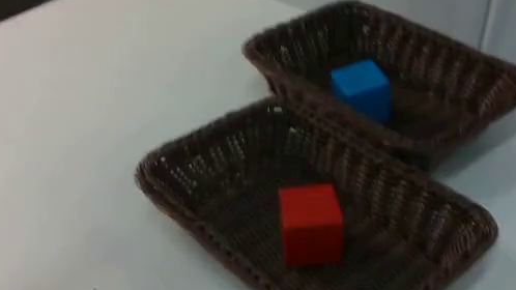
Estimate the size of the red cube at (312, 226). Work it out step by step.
Actual size ≈ 6.7 cm
Edge pixels: (309, 186), (315, 264)
Apparent size = sqrt((315 - 309)^2 + (264 - 186)^2) = 78 px
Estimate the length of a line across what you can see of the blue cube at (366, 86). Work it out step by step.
Actual size ≈ 7.0 cm
Edge pixels: (334, 69), (391, 99)
Apparent size = sqrt((391 - 334)^2 + (99 - 69)^2) = 64 px
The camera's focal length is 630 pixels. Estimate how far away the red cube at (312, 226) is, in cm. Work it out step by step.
Depth = focal length * actual size / apparent size = 630 * 6.7 / 78 = 54.1 cm
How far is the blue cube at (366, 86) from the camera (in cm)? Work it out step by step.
Depth = focal length * actual size / apparent size = 630 * 7.0 / 64 = 68.9 cm
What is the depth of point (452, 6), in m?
0.790
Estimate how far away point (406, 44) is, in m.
0.755
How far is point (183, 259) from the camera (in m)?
0.576
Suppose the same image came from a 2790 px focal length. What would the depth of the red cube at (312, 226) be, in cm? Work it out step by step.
Depth = focal length * actual size / apparent size = 2790 * 6.7 / 78 = 239.7 cm
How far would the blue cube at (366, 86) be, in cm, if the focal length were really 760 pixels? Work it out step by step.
Depth = focal length * actual size / apparent size = 760 * 7.0 / 64 = 83.1 cm
